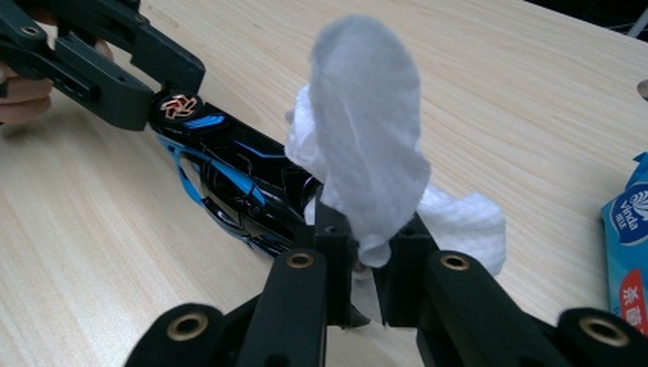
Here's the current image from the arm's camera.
the point at [347, 83] ↔ the white wipe at [367, 153] distance (inches):
0.7
the point at [259, 289] ↔ the point at [248, 332] distance (inches):
4.8
the point at [425, 146] ↔ the point at [595, 263] distance (inches):
4.6
the point at [359, 109] ↔ the point at [193, 285] distance (inches):
5.3
the white wipe at [367, 153] observed depth (inches):
3.3
